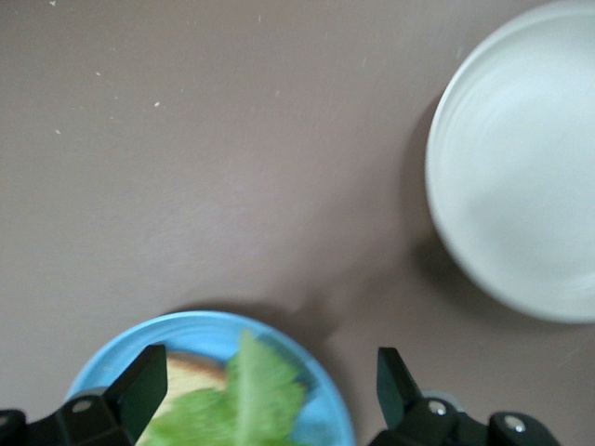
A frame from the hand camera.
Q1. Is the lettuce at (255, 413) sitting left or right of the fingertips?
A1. left

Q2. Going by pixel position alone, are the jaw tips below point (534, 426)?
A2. no

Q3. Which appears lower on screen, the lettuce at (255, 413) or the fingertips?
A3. the lettuce at (255, 413)

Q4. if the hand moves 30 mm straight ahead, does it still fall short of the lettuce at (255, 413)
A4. yes

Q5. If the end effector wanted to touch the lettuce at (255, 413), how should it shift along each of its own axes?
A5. left by 17 mm, down by 65 mm and forward by 53 mm

